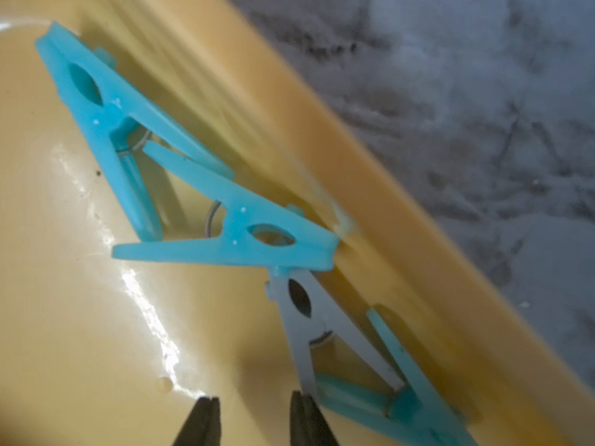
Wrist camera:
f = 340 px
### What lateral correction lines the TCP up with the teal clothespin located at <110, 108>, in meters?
left 0.037

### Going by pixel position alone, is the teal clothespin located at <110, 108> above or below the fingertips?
above

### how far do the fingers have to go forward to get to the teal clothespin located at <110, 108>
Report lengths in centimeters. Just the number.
2.5

